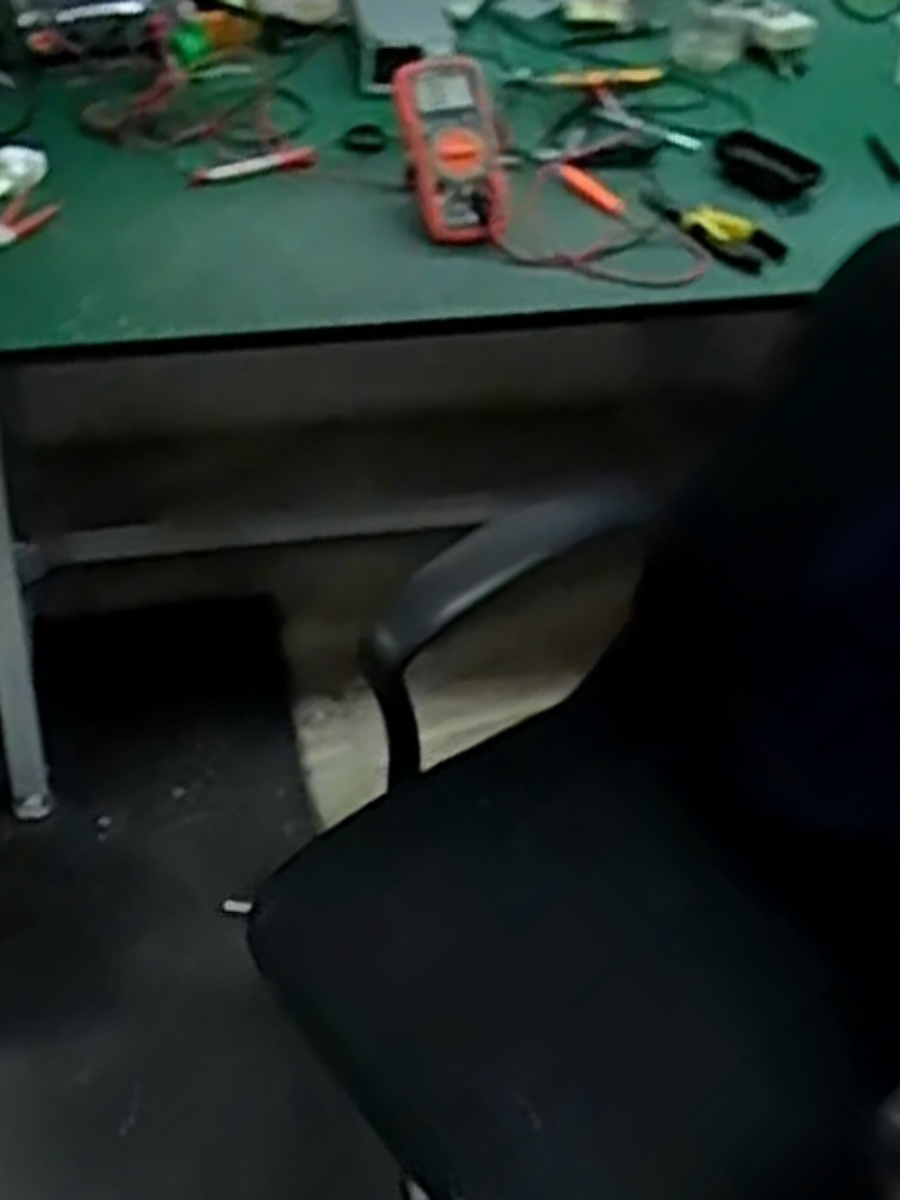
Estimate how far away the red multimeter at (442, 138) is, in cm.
142.9
